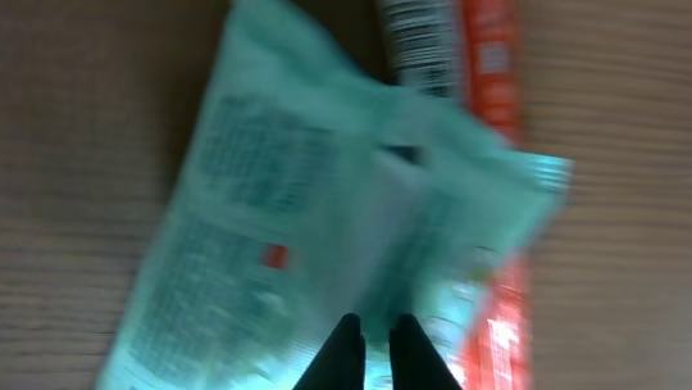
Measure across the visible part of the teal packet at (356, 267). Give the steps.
True span: about 7.1 cm
Edge pixels: (172, 200), (474, 310)
Apparent span = sqrt((474 - 172)^2 + (310 - 200)^2) = 321 px
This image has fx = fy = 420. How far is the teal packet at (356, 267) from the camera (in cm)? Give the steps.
Distance = focal length * true span / apparent span = 420 * 7.1 / 321 = 9.3 cm
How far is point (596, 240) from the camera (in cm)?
13.0
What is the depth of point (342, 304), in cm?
8.8
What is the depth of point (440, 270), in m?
0.089
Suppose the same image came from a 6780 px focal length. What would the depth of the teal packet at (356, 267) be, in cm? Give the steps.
Distance = focal length * true span / apparent span = 6780 * 7.1 / 321 = 150.0 cm
